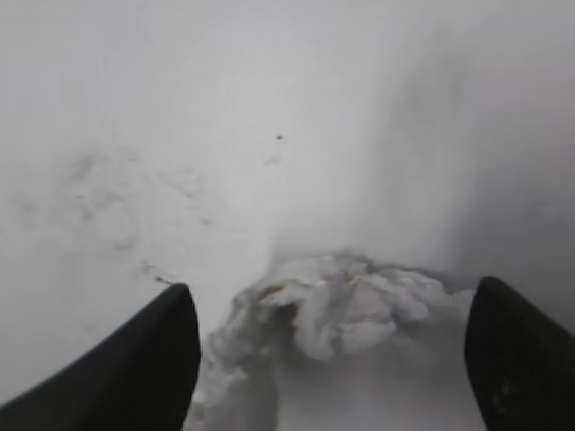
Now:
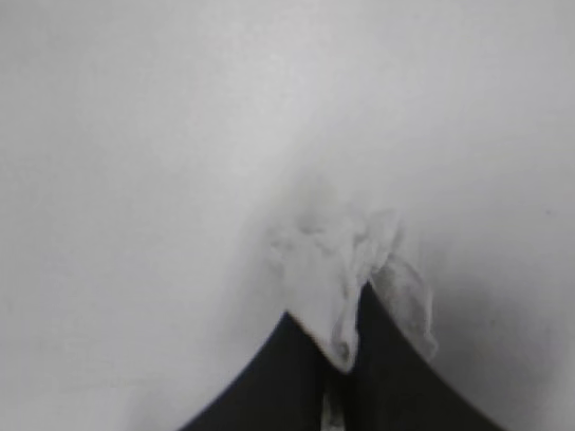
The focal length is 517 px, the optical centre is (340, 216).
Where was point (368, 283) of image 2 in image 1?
moved
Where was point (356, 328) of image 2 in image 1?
on the gripper
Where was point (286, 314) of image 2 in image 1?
on the gripper
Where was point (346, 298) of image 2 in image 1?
moved
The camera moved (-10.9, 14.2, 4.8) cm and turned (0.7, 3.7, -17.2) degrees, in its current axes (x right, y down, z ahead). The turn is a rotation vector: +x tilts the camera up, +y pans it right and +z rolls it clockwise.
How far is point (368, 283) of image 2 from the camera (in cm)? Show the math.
Same point in image 1: it moved, so can't triangulate
Depth by eye ≈ 11.8 cm
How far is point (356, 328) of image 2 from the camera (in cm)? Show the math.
Same point in image 1: it moves with the camera, so can't triangulate
Depth by eye ≈ 9.6 cm
